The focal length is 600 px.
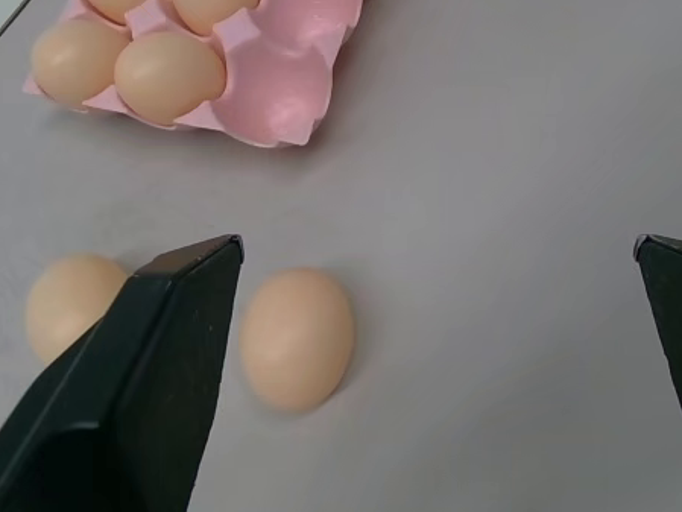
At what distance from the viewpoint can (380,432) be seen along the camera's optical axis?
0.672 ft

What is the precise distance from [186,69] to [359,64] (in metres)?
0.078

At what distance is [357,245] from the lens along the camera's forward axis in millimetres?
235

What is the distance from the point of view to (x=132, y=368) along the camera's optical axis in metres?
0.064

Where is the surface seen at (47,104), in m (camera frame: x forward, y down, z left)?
(0.297, -0.074, 0.143)

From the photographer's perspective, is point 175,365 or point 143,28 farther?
point 143,28

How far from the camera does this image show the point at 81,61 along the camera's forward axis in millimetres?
250

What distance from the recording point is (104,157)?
278mm

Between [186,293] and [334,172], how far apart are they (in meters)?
0.180

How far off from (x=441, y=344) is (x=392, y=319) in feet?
0.065

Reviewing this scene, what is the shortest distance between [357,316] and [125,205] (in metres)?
0.118

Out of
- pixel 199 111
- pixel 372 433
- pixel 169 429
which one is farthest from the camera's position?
pixel 199 111

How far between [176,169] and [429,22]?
5.25 inches

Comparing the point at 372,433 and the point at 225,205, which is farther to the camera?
the point at 225,205

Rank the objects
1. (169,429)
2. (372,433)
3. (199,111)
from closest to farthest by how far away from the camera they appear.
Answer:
1. (169,429)
2. (372,433)
3. (199,111)

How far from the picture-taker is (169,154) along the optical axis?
0.893ft

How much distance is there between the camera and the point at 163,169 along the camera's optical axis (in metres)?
0.270

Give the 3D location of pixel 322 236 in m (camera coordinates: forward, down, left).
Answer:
(0.240, -0.008, 0.007)

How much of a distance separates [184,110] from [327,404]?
5.07 inches

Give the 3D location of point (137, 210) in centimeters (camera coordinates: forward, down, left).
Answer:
(26.4, -2.0, 8.7)

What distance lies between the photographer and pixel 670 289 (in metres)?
0.090

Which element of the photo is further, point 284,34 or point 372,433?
point 284,34

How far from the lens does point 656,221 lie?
8.49 inches
